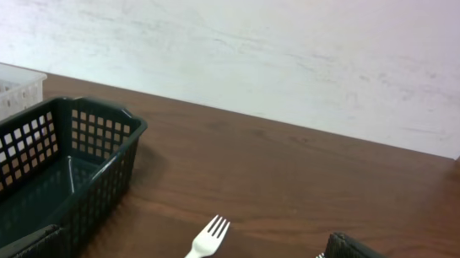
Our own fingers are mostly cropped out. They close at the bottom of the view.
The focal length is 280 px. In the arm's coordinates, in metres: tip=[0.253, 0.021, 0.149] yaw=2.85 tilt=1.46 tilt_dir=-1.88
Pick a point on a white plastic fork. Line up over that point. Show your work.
White plastic fork: pixel (208, 239)
Spot straight below the gripper: below the picture
Gap right in the picture ≈ 0.034 m
Gap up in the picture ≈ 0.144 m
Picture right, in the arm's axes = (cos(yaw), sin(yaw)) = (cos(2.85), sin(2.85)) = (-0.958, 0.287)
Picture up, in the arm's axes = (-sin(yaw), cos(yaw)) = (-0.287, -0.958)
Move = gap right × picture right + gap up × picture up = 0.034 × (-0.958, 0.287) + 0.144 × (-0.287, -0.958) = (-0.074, -0.128) m
New position = tip + move = (0.253, 0.021) + (-0.074, -0.128) = (0.179, -0.107) m
Distance to move = √((-0.074)² + (-0.128)²) = 0.148 m
Already lined up (within 0.02 m)? 0.148 ≥ 0.02, so no
